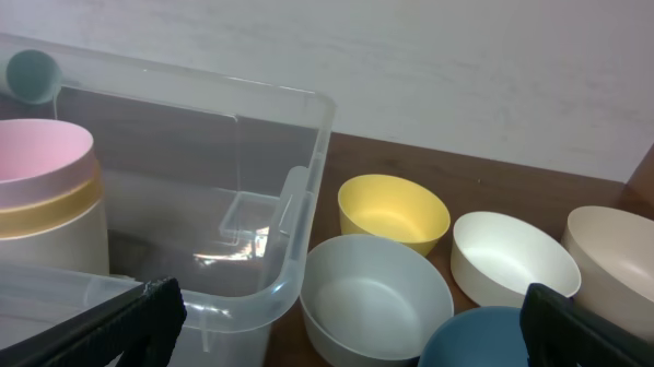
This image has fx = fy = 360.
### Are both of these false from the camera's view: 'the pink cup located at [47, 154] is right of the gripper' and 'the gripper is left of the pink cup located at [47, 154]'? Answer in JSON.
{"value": "yes"}

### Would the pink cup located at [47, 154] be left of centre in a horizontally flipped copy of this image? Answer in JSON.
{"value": "no"}

